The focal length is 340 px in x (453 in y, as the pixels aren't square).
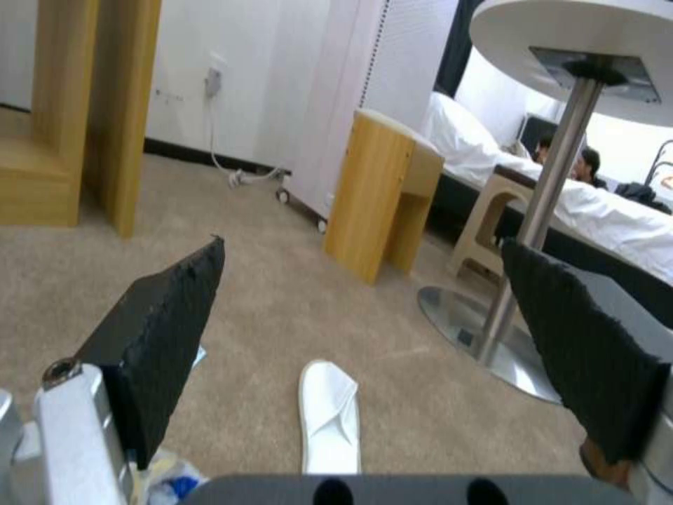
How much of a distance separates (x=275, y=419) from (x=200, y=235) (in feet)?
1.919

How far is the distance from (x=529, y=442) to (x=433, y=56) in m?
1.264

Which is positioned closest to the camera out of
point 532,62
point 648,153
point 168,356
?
point 168,356

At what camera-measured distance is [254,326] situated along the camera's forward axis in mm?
732

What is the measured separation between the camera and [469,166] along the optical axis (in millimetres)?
2244

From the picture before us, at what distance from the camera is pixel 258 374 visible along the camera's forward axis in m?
0.617

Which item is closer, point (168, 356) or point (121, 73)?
point (168, 356)

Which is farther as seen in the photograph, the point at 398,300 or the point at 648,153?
the point at 648,153

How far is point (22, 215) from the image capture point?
693mm

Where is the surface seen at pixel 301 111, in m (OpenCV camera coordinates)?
(-0.208, -0.621, 1.973)

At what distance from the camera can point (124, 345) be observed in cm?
6.9

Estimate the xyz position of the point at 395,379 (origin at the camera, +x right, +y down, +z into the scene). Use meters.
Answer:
(0.133, 0.212, 0.770)

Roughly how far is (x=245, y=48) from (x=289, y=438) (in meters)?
1.487

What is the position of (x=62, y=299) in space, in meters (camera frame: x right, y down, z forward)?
(-0.467, 0.058, 0.576)

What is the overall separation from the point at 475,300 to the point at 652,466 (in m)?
1.526

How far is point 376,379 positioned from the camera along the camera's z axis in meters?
0.743

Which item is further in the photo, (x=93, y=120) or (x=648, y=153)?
(x=648, y=153)

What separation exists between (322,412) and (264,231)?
735 millimetres

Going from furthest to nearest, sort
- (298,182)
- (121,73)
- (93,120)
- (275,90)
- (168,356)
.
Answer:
(275,90), (298,182), (93,120), (121,73), (168,356)

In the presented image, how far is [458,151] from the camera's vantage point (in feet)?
7.473

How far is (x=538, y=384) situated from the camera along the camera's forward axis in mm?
1013

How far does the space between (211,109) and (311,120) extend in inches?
19.45

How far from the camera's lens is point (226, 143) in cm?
170.5
